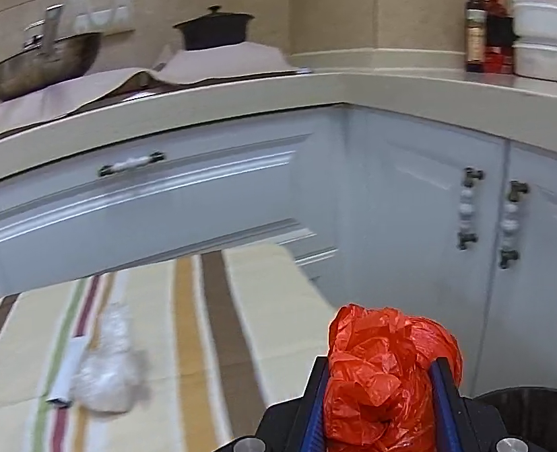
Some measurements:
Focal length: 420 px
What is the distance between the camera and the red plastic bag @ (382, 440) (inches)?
It's about 3.5 in away.
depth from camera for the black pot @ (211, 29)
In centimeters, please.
Maybe 88.3 cm.
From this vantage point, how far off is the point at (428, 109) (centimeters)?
Close to 54.0 cm.
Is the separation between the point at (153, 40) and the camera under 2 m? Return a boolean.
true
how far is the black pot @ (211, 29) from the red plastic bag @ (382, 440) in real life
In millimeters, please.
About 960 mm, straight-line.
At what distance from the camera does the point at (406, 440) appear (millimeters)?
About 87 mm from the camera.
